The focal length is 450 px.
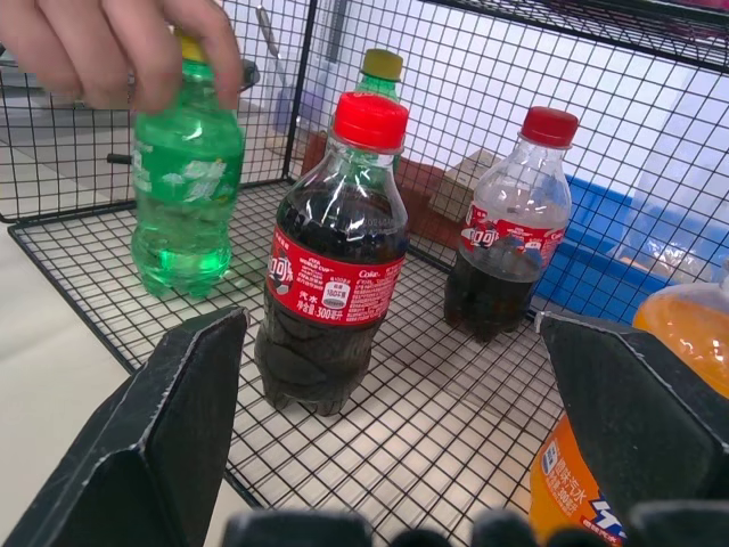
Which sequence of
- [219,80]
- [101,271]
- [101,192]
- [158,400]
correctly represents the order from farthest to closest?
[101,192] → [101,271] → [219,80] → [158,400]

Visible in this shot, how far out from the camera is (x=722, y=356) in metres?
0.136

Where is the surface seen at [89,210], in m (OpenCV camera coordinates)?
(-0.215, -0.050, 0.354)

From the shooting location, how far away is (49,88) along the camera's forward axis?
0.192m

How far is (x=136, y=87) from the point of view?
209mm

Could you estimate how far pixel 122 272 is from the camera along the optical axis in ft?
1.011

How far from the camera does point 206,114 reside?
0.248m

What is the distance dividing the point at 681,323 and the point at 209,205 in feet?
0.781

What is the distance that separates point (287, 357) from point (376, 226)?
7.9cm

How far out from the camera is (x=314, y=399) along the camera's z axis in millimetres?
231

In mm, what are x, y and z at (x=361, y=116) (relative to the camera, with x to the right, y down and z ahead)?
(1, -63, 181)

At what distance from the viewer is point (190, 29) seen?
0.720 feet

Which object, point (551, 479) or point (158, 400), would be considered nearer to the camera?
point (158, 400)

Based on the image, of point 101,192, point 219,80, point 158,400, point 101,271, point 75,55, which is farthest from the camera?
point 101,192

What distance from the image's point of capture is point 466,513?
0.212 meters

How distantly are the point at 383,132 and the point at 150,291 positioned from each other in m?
0.196

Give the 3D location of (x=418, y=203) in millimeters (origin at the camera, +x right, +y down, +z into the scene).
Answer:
(58, -67, 433)

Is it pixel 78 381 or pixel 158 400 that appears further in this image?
pixel 78 381

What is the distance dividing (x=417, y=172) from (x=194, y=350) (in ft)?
1.273

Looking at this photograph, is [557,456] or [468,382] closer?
[557,456]

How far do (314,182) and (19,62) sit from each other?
129mm

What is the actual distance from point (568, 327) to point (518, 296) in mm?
233

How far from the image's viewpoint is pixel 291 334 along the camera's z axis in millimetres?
215
